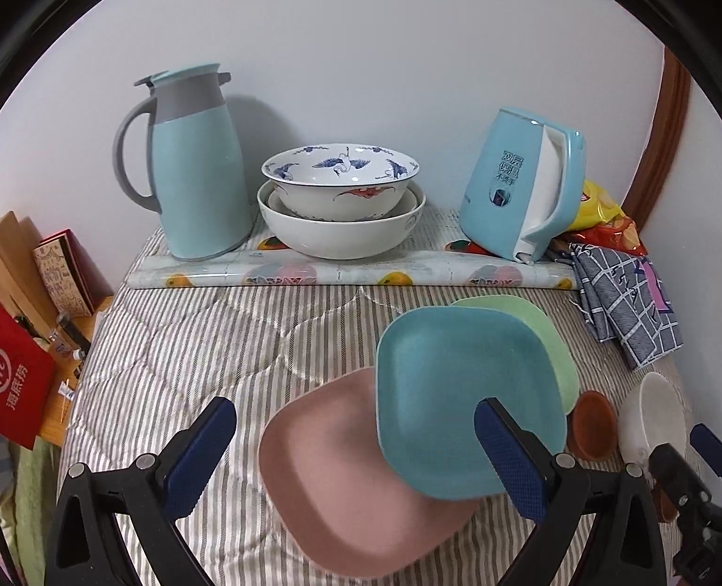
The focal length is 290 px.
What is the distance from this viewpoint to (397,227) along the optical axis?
27.8 centimetres

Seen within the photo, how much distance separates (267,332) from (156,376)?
4.92 inches

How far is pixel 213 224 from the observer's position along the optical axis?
306mm

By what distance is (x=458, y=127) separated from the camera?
373 mm

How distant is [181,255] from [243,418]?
23.2 centimetres

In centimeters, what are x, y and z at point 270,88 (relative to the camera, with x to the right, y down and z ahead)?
(-12.1, -28.6, 31.0)

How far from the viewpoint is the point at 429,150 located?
1.309 ft

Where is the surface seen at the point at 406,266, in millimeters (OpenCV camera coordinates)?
(49, -29, 309)

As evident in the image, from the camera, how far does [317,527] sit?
14.7 centimetres

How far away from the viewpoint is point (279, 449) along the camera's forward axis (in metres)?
0.179

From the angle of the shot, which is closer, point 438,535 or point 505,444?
point 505,444

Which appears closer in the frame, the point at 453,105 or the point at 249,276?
the point at 249,276

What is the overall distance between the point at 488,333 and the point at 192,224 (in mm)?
332

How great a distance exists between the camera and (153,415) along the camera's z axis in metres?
0.192

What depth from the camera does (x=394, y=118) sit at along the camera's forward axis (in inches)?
14.21

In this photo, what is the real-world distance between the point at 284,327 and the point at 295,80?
32.8 centimetres

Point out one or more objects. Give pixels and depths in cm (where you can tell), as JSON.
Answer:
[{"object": "teal jug", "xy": [197, 171], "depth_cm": 25.9}, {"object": "rolled mat", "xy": [352, 274], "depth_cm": 30.1}, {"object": "blue kettle", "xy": [520, 190], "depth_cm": 29.7}, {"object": "green plate", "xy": [548, 339]}, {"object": "blue plate", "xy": [464, 395], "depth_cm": 19.5}, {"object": "pink plate", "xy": [342, 498], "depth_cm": 16.7}]

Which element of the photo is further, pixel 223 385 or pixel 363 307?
pixel 363 307
